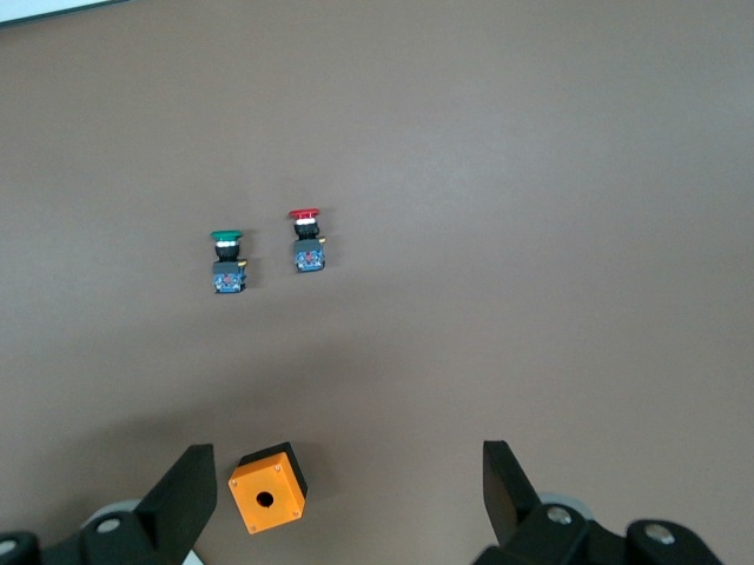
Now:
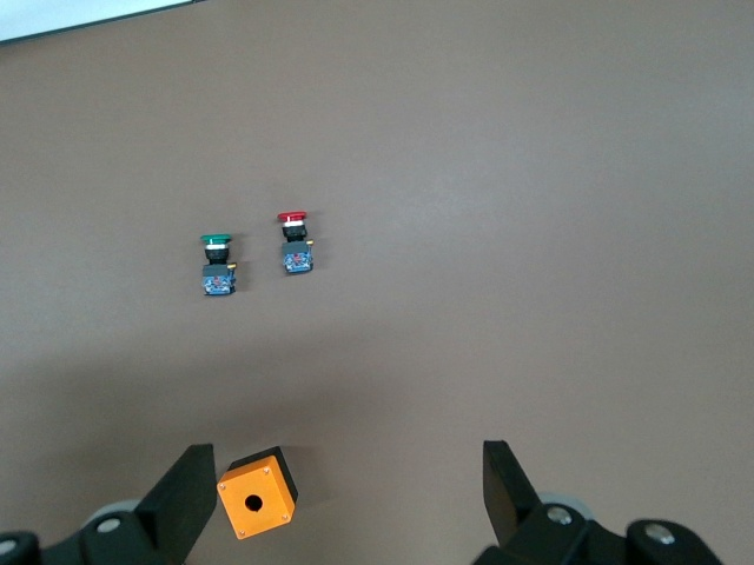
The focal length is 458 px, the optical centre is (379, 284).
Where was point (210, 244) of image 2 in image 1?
[220, 241]
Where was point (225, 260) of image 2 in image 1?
[235, 257]
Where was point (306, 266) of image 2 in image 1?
[318, 265]
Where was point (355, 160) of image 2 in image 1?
[369, 156]
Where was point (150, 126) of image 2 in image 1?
[157, 117]
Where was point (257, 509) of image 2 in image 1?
[268, 505]
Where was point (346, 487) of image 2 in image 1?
[355, 483]
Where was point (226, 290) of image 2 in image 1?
[237, 287]
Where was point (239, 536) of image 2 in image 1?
[251, 530]
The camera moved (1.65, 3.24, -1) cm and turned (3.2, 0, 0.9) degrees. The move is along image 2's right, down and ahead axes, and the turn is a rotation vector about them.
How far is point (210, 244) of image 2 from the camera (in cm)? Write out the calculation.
Match in image 1: (220, 241)
Lens distortion: small
Without the rotation = (220, 241) rotated by (-3.2, 0, -0.9) degrees = (220, 269)
Disparity in y = 269 − 244 = 25 px
Pixels from centre = 269 − 284 = -15 px
Depth = (focal length × move down − pixels from centre × move ahead) / disparity = (458 × 3.24 − (-15) × (-1)) / 25 = (1483.92 − 15) / 25 = 1468.92 / 25 = 58.8 cm
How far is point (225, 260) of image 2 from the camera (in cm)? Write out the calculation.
Match in image 1: (235, 257)
Lens distortion: small
Without the rotation = (235, 257) rotated by (-3.2, 0, -0.9) degrees = (235, 285)
Disparity in y = 285 − 260 = 25 px
Pixels from centre = 285 − 284 = 1 px
Depth = (focal length × move down − pixels from centre × move ahead) / disparity = (458 × 3.24 − 1 × (-1)) / 25 = (1483.92 − (-1)) / 25 = 1484.92 / 25 = 59.4 cm
